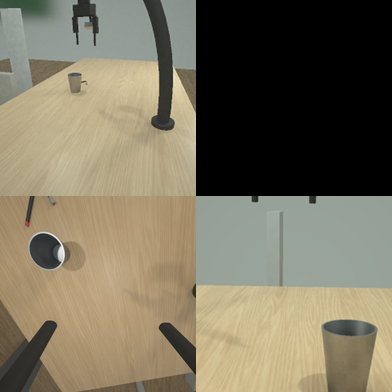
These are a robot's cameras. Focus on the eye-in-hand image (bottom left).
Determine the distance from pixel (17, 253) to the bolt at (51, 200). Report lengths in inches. 7.5 inches or so.
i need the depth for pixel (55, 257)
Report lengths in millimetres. Its depth is about 319 millimetres.
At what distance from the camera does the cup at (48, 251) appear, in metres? 0.288 metres, roughly.
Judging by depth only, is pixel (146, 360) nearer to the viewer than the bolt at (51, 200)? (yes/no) no
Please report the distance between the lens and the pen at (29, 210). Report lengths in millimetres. Somewhere near 272 millimetres.
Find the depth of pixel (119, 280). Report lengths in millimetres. I'd estimate 354 millimetres.
